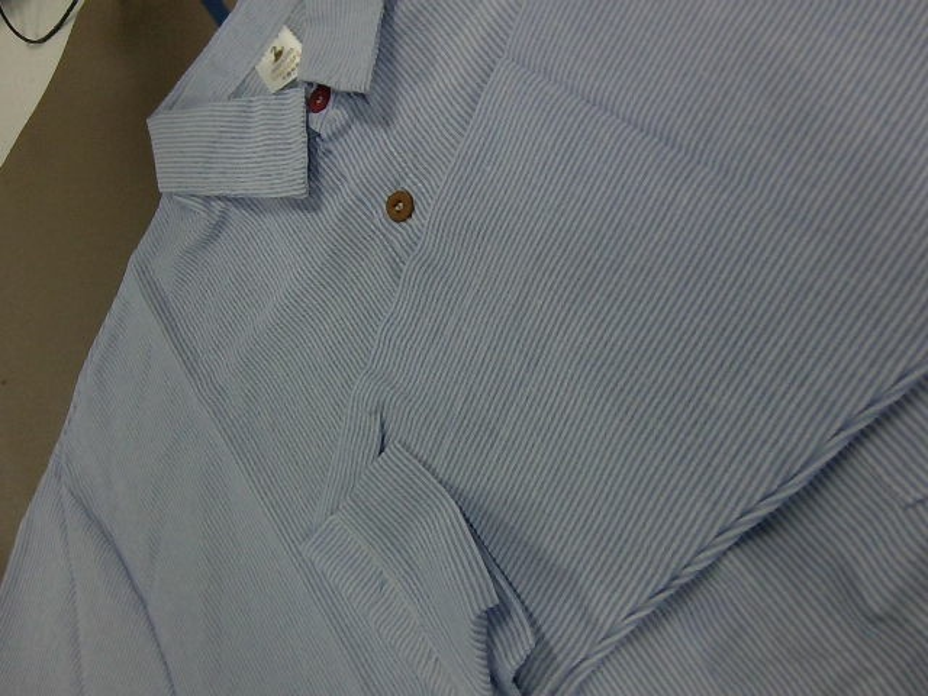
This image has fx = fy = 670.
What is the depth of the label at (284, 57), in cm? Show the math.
Physical size ≈ 2.6 cm
Opposite edges: (265, 84), (298, 39)
Size in the image = √((298 - 265)² + (84 - 39)²) = 56 px
Depth = focal length · physical size / size in the image = 670 · 2.6 / 56 = 31.1 cm
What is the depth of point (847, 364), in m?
0.196
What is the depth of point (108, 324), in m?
0.383
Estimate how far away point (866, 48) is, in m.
0.200
